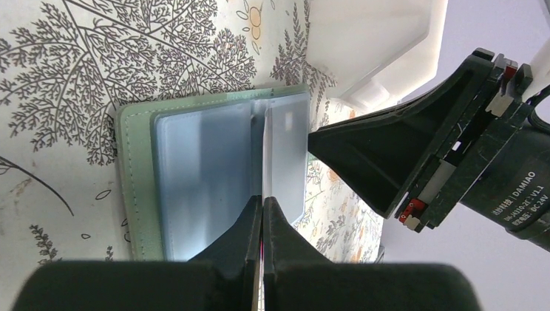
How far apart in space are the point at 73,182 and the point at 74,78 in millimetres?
32

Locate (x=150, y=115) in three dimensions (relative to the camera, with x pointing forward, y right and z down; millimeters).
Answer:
(117, -46, -15)

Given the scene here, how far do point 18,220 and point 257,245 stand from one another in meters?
0.068

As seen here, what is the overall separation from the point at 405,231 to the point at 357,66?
0.616 m

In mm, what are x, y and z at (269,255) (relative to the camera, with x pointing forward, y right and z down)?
(81, -1, 25)

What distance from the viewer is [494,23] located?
0.608m

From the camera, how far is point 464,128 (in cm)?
15.9

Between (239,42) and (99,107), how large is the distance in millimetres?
83

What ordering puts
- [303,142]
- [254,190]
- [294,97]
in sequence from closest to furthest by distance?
[254,190] < [294,97] < [303,142]

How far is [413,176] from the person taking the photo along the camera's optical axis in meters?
0.175

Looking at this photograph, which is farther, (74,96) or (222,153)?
(222,153)

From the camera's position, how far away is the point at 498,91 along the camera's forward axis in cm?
14.7

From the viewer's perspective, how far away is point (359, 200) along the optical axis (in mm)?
454

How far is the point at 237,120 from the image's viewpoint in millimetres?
157

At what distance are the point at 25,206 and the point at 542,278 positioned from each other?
793 mm

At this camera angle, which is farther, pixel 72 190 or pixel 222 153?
pixel 222 153

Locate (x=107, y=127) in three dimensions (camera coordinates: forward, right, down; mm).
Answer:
(106, -57, -10)

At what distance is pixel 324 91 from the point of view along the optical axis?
0.271m

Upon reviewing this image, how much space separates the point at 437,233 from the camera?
689mm

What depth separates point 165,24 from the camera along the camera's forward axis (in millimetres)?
121

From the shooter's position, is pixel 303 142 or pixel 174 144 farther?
pixel 303 142

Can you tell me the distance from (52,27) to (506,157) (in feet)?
0.635

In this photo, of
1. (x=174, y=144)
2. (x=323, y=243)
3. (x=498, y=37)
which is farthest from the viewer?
(x=498, y=37)
